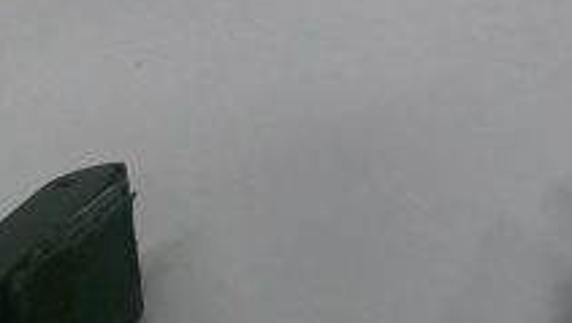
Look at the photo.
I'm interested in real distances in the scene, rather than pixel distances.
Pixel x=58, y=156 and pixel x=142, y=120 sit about 18 mm from each other.
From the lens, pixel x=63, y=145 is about 126 mm away.
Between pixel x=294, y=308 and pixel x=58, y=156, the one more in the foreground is pixel x=294, y=308.
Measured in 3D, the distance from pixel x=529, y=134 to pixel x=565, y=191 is 16 mm.
